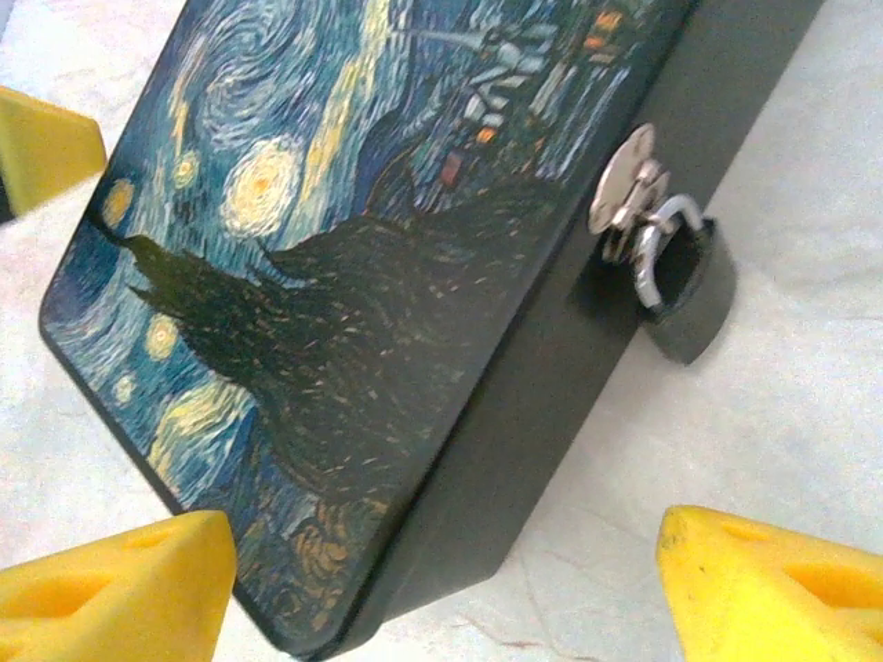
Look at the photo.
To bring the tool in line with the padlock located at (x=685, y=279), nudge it right.
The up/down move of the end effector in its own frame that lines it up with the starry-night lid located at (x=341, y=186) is 4.5 centimeters up.
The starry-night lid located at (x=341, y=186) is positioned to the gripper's left.
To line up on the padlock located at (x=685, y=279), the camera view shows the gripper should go up.
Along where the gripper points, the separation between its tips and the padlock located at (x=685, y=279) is 5.9 centimeters.
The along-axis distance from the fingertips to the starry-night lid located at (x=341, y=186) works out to 7.0 centimeters.
